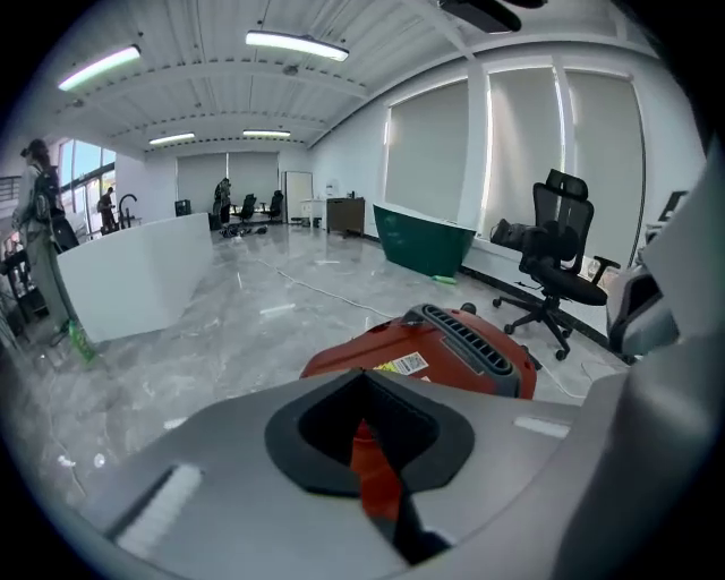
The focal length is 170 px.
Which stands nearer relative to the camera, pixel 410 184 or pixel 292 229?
pixel 410 184

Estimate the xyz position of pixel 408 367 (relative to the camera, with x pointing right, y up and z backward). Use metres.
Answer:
(0.046, -0.079, -0.153)

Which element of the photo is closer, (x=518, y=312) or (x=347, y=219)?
(x=518, y=312)

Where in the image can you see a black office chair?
(560, 259)

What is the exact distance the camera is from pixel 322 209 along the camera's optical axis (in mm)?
4479

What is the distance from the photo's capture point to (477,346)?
130 millimetres

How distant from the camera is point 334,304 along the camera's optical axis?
1.054 meters

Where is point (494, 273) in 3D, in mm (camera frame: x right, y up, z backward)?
(1397, 136, -1524)

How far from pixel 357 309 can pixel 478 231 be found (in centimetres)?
181.6

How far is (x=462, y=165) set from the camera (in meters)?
1.692

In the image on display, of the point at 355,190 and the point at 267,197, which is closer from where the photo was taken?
the point at 355,190

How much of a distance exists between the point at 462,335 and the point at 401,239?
1.722 m

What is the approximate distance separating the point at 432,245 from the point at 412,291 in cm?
55.0

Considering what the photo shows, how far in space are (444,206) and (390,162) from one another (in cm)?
137.0

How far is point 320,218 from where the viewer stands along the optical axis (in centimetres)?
461.4

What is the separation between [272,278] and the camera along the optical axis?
1.341m

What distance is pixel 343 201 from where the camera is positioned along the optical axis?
309.0cm

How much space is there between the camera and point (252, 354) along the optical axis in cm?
63.2
